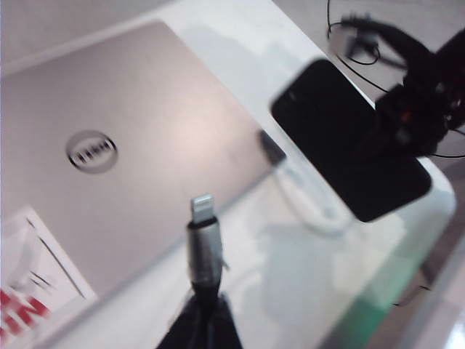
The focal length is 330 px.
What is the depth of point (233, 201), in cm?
32.5
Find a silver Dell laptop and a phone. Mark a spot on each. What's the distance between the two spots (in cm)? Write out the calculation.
Silver Dell laptop: pixel (121, 129), depth ≈ 31.6 cm
Phone: pixel (327, 118), depth ≈ 31.8 cm
Offset across the image ≈ 19.7 cm
Depth offset = 31.8 - 31.6 = 0.2 cm
Straight-line distance = sqrt(offset across the image^2 + depth offset^2) = sqrt(19.7^2 + 0.2^2) = 19.7 cm
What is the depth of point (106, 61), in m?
0.344
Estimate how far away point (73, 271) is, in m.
0.251
